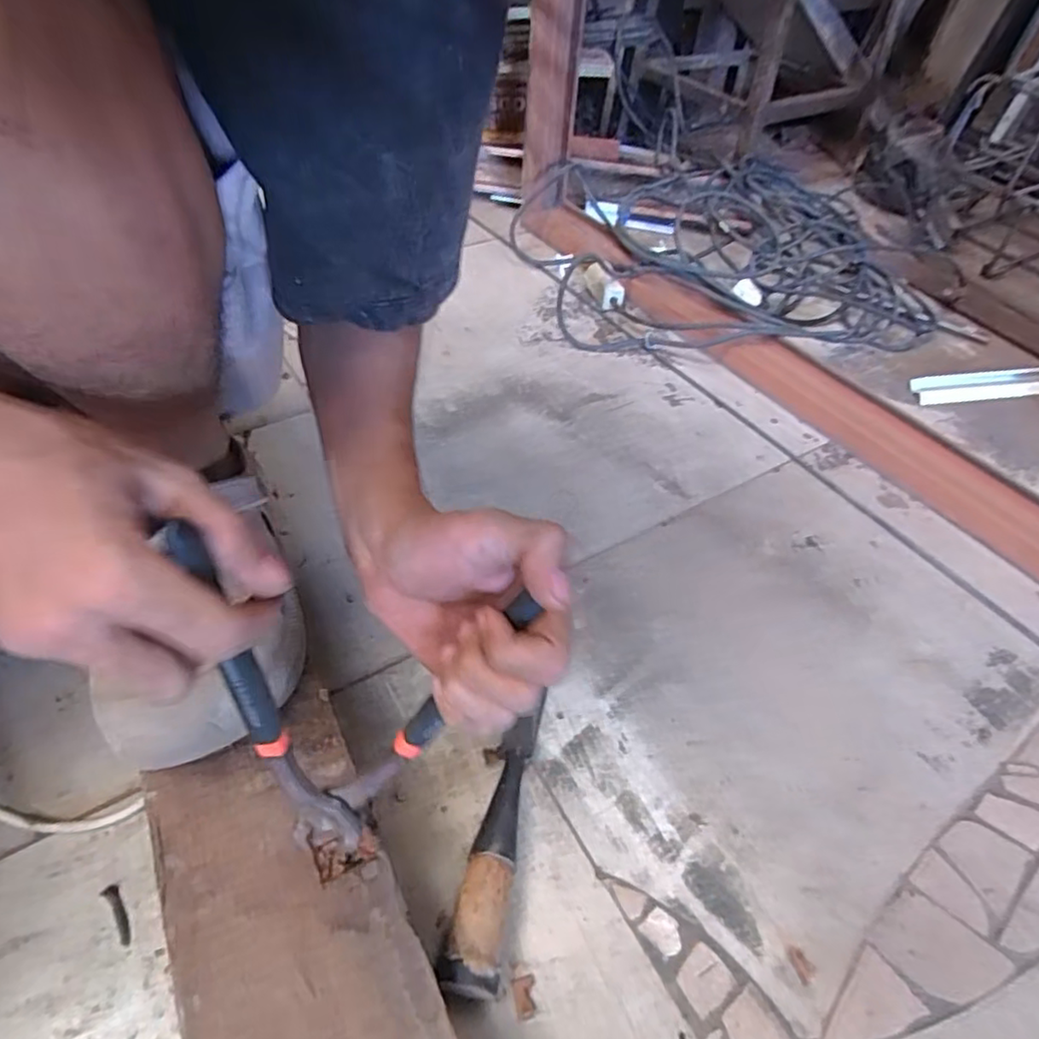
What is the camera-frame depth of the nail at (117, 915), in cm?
40.4
